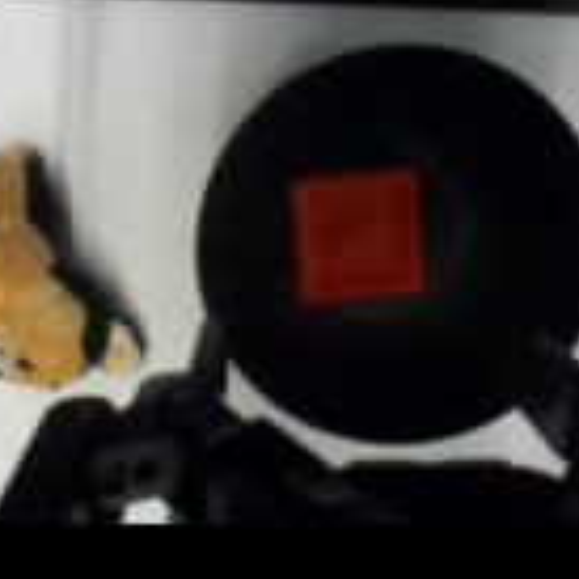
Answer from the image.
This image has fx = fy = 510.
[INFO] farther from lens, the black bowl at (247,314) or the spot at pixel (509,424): spot at pixel (509,424)
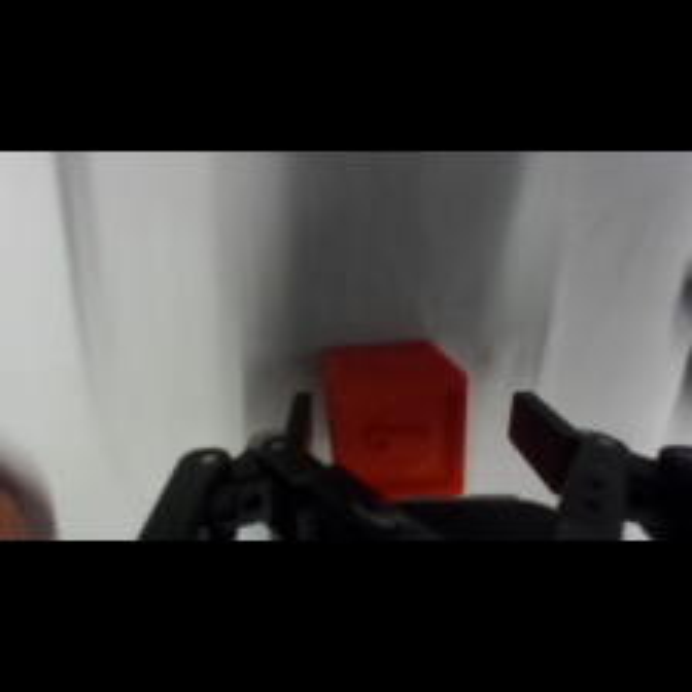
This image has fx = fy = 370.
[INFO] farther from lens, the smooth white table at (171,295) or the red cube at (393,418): smooth white table
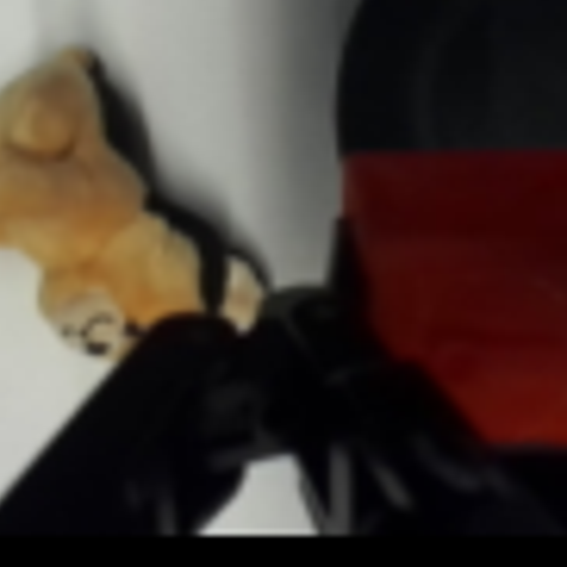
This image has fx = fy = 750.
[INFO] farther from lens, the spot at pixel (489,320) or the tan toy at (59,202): tan toy at (59,202)
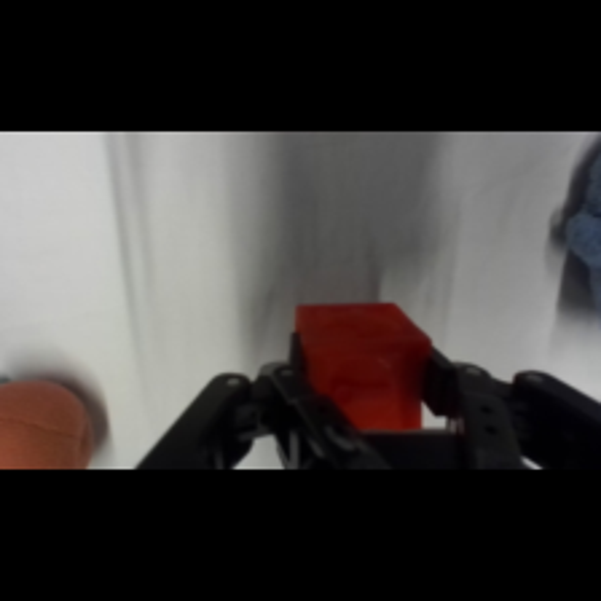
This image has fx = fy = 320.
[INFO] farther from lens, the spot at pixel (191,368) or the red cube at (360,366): spot at pixel (191,368)
